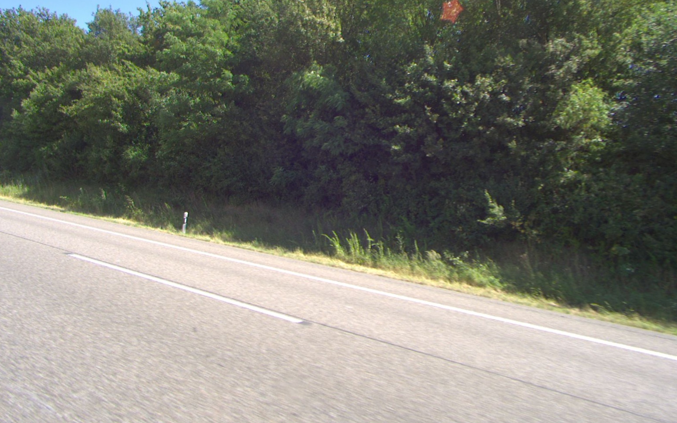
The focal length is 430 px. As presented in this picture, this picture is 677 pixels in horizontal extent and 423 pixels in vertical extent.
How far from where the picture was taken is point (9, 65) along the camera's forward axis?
3864 cm

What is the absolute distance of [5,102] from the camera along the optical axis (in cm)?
3957

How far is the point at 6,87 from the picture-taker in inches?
1555

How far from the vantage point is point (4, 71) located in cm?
3769
